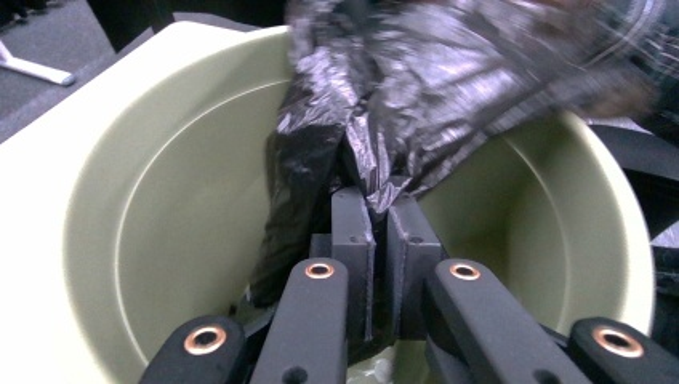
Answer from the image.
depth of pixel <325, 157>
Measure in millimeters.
120 millimeters

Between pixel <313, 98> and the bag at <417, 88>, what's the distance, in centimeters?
4.1 centimeters

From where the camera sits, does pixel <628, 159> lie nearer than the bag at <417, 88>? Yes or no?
No

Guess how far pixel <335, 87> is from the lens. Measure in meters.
0.142 meters

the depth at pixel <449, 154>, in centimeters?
12.2 centimeters

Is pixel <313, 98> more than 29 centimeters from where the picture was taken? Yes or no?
No

